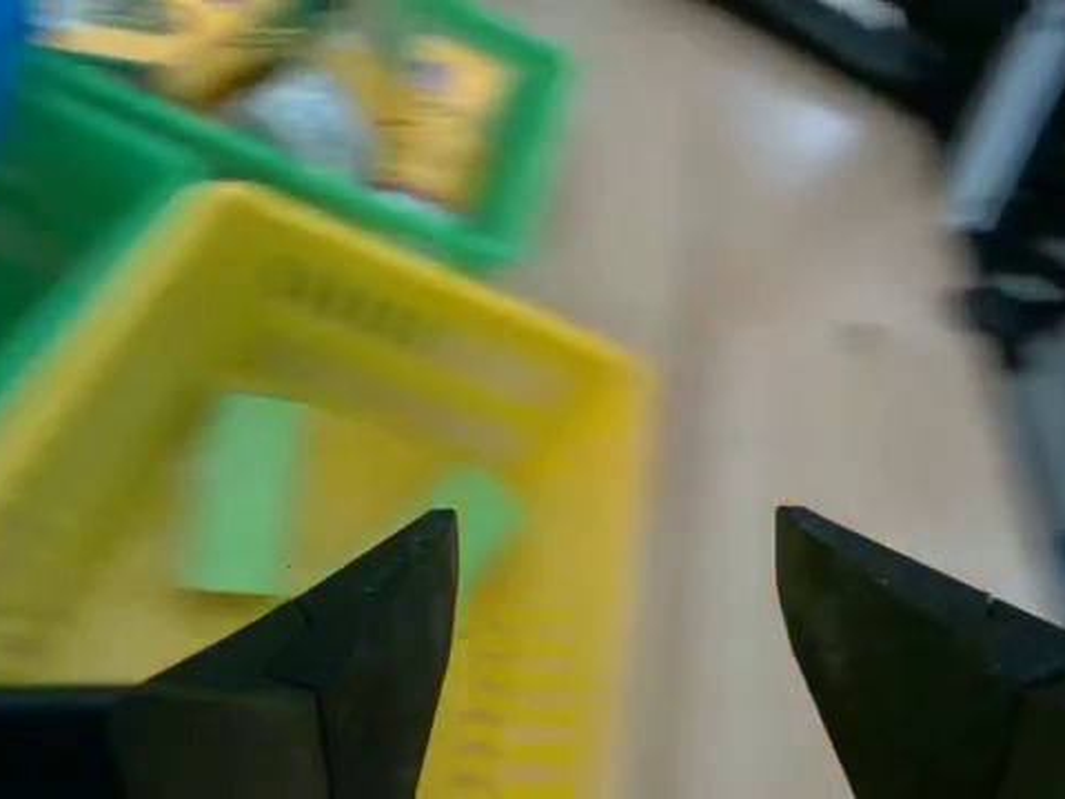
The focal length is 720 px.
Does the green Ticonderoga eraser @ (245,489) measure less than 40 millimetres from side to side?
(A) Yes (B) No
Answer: (A)
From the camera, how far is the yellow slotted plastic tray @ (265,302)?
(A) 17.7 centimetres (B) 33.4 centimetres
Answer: (A)
